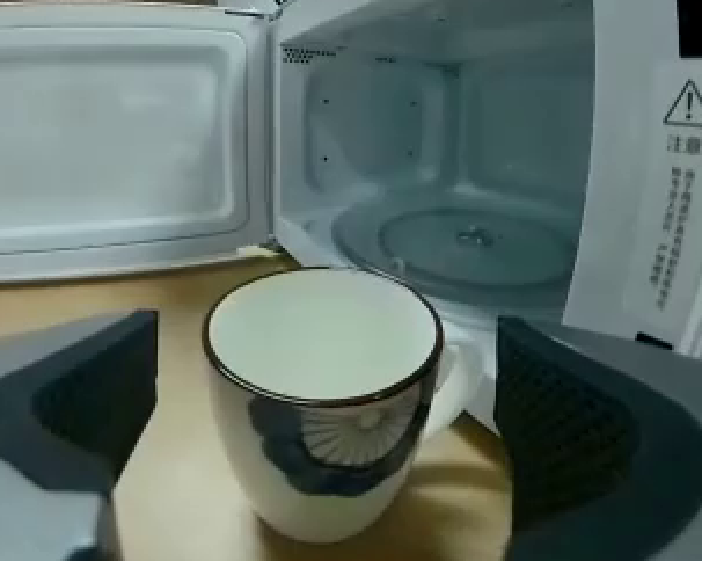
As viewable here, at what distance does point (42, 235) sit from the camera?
0.24m

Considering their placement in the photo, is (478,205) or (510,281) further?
(478,205)

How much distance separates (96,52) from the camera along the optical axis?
204 millimetres

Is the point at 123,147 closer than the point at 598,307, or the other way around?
the point at 598,307

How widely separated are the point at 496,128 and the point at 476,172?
66 millimetres

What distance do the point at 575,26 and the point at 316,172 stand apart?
0.29 meters

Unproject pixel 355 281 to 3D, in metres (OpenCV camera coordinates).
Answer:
(0.002, 0.001, 0.135)

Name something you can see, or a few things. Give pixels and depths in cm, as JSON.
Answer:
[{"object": "open door", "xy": [77, 140], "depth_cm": 23.4}]

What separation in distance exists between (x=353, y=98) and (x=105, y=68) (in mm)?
254

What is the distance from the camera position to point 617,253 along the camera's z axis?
0.323ft

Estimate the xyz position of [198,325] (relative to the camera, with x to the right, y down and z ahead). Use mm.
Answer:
(-114, 38, 261)

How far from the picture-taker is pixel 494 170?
0.42m

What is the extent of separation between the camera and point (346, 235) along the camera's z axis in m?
0.32

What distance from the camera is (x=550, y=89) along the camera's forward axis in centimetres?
31.7

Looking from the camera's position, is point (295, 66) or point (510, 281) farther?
point (295, 66)

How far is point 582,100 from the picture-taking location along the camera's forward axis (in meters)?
0.29

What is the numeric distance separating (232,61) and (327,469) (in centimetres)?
31.3

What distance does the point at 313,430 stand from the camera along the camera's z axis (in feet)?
0.30
